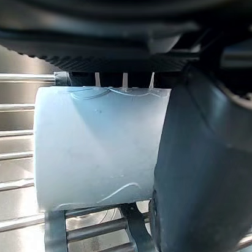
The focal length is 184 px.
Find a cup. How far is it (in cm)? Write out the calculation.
Pixel: (94, 151)
Edges: (102, 88), (102, 206)
Size in pixels = 206 - 88 = 118 px
True size ~ 5.4 cm
Distance = focal length * true size / size in pixels = 184 * 5.4 / 118 = 8.4 cm
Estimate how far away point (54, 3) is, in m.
0.042
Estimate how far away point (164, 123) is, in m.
0.066
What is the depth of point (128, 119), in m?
0.080
